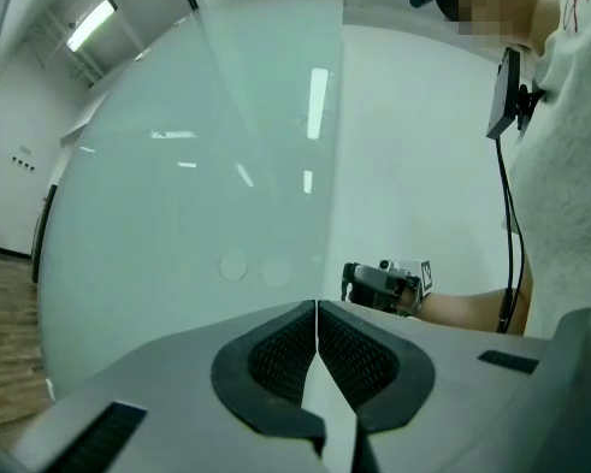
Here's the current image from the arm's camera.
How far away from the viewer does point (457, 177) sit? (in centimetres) 45.4
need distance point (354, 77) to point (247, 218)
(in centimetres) 75.1
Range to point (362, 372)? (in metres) 0.069
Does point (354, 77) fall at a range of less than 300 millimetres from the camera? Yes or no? no
